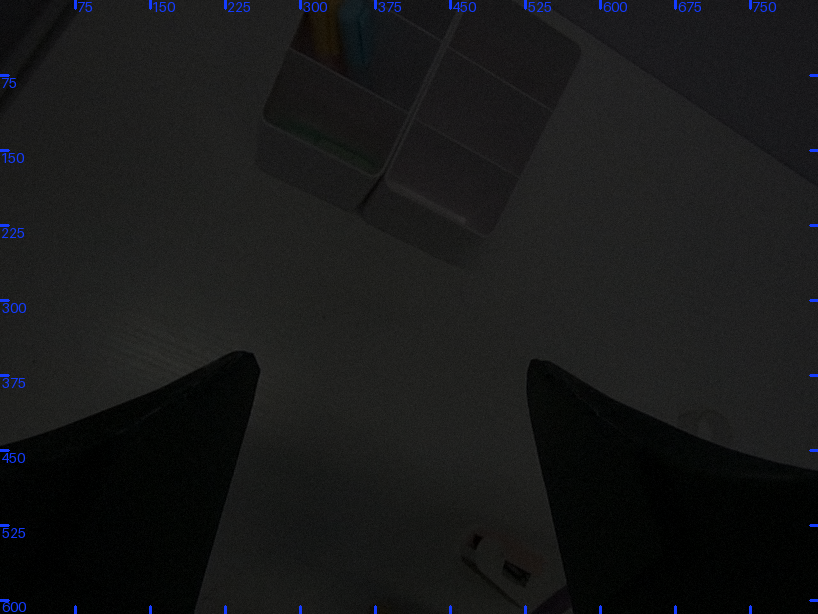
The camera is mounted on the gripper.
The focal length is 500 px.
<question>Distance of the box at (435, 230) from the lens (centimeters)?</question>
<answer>39.9</answer>
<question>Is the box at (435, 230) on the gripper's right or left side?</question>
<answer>right</answer>
